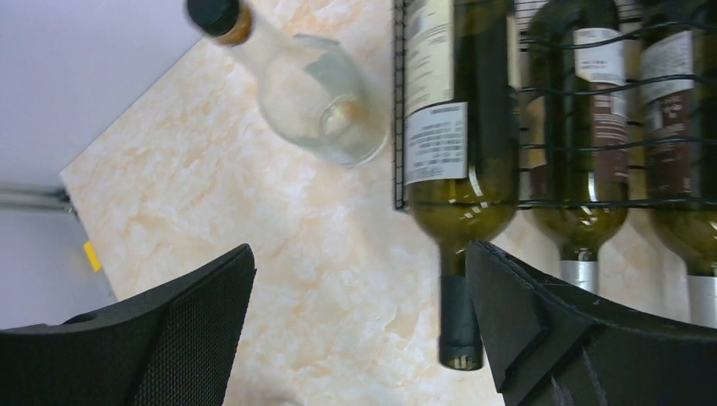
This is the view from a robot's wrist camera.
> where's the dark green wine bottle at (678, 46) relative to the fingertips? xyz in cm, axes x right, y down, z forward
24.3, -14.0, 13.1
